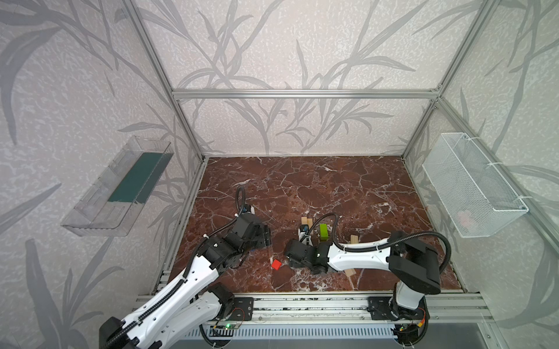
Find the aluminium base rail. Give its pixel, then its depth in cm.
(313, 309), 76.6 cm
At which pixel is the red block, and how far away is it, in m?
(276, 264), 0.849 m
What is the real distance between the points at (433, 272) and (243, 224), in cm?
45.2
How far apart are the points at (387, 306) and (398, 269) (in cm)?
42.1
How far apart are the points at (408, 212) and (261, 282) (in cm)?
73.1
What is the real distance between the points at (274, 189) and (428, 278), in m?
0.77
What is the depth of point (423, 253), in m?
0.48
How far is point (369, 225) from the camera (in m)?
0.96
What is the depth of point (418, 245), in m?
0.48
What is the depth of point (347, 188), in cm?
110.0
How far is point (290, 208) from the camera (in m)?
1.02
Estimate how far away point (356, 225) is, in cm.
96.8
